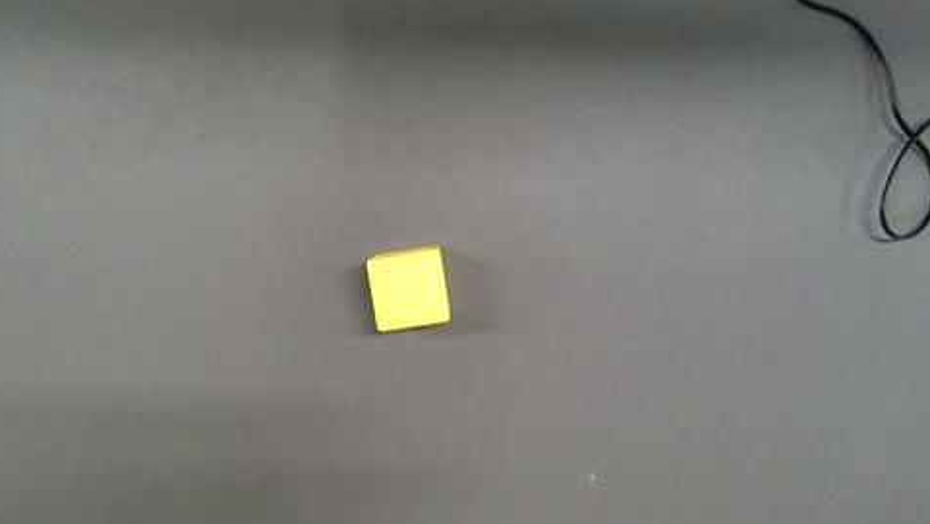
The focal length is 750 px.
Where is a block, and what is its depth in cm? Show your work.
Location: (408, 289)
Edge pixels: (367, 295), (451, 283)
Apparent size = sqrt((451 - 367)^2 + (295 - 283)^2) = 85 px
True size: about 5.7 cm
Depth = focal length * true size / apparent size = 750 * 5.7 / 85 = 50.3 cm
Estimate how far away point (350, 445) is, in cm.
57.4
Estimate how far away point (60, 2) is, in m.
0.546
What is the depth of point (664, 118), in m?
0.532
